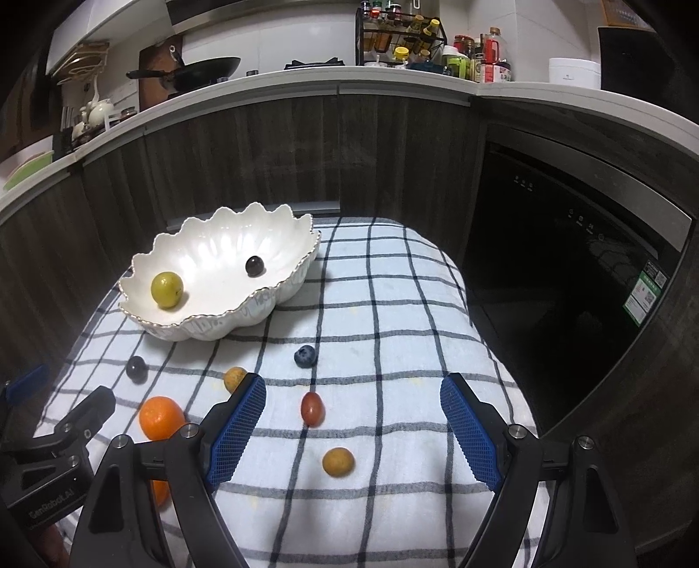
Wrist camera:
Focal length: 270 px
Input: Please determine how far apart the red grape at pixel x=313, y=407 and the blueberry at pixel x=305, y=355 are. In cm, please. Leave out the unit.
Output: 6
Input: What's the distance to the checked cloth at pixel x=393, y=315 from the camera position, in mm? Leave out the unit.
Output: 303
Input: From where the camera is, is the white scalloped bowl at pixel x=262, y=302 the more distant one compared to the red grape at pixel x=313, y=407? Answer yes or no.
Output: yes
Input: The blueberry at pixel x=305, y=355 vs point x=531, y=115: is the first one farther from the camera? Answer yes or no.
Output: no
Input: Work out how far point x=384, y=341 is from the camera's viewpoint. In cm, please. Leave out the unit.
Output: 27
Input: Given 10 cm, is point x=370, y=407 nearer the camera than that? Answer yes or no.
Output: no
